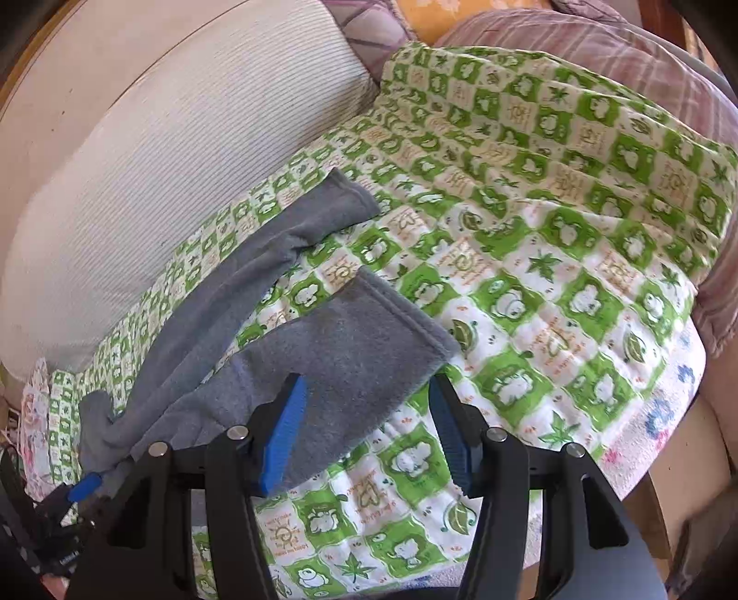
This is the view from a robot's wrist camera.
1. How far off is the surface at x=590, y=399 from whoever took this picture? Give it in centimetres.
12.5 cm
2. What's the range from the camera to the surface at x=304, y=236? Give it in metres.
0.287 m
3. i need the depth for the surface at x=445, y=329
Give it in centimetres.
18.8 cm
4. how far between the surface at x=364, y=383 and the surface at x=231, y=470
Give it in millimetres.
134 mm
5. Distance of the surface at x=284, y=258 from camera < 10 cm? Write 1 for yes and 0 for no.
0
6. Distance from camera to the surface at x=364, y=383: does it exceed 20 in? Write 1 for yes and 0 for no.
0
